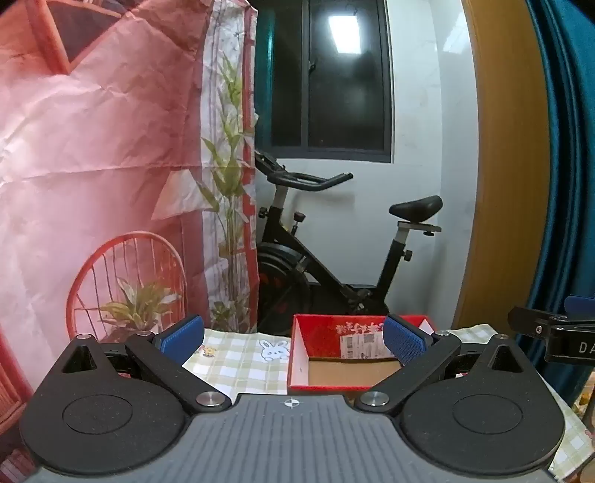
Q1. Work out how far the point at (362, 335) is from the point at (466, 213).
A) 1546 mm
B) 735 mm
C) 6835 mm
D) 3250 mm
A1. B

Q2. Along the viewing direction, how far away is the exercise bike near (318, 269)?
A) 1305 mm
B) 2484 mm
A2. A

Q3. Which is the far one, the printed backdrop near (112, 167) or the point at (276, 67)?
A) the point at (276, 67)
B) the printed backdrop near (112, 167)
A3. A

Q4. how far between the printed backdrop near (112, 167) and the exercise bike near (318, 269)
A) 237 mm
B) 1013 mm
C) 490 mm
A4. B

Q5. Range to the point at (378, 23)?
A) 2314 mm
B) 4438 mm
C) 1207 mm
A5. C

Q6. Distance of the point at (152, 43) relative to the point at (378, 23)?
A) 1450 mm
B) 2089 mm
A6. A

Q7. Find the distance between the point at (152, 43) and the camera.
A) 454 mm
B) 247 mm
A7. A

